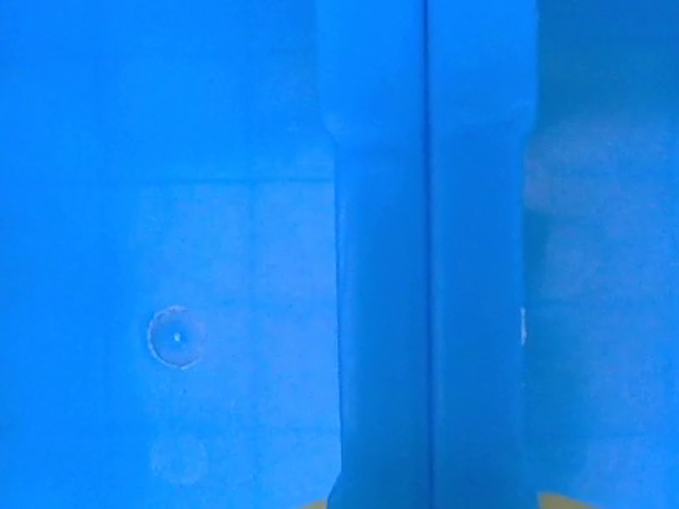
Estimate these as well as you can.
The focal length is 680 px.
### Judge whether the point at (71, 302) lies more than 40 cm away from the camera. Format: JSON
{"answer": false}

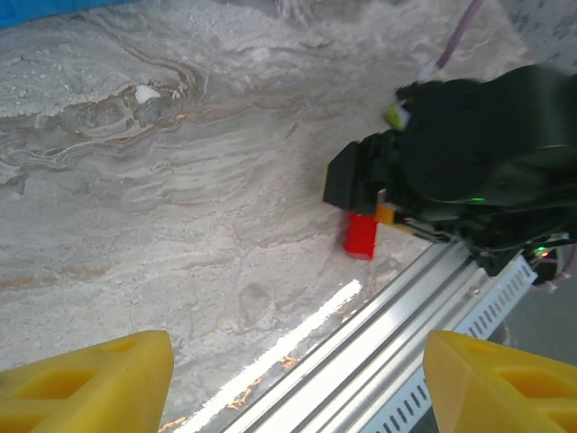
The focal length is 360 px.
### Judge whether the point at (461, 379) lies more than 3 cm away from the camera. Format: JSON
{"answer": true}

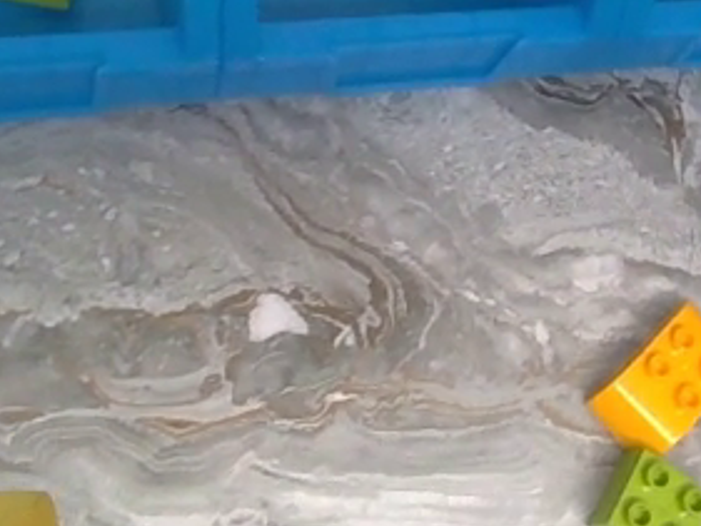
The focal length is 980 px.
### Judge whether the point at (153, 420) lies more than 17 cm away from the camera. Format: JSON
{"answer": true}

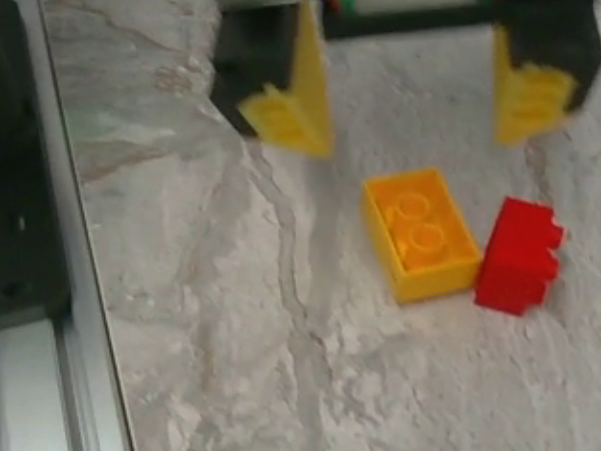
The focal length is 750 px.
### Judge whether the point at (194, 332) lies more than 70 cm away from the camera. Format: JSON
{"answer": false}

